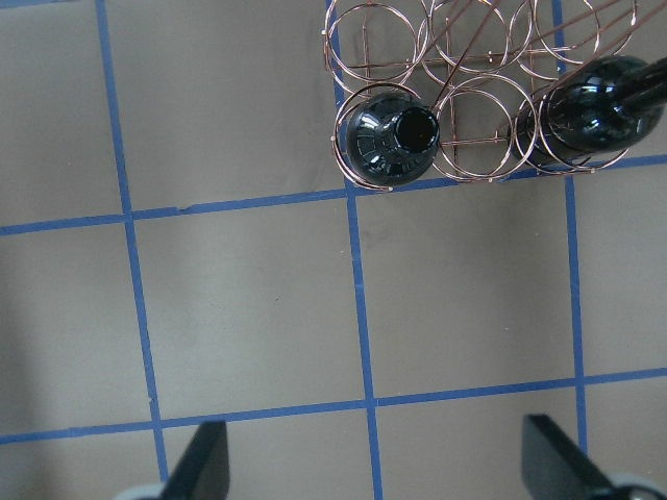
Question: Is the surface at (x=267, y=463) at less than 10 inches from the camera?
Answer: No.

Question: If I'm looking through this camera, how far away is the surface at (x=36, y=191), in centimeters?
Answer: 52.6 centimeters.

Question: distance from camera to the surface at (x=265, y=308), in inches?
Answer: 21.2 inches.

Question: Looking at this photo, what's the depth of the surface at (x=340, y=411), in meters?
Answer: 0.551 meters.

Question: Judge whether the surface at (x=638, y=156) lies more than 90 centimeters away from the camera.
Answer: No.

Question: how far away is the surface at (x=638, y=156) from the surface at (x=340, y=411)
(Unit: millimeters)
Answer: 435 millimeters.

